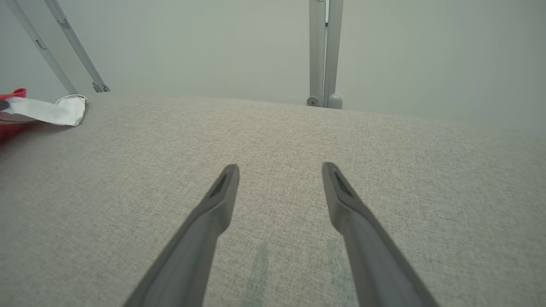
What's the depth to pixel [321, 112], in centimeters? 30.9
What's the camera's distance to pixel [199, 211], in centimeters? 7.8
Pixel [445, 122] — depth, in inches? 10.5
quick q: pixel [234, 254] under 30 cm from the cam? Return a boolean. True
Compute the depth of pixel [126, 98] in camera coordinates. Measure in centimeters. 41.2
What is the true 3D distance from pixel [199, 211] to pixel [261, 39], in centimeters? 58.4
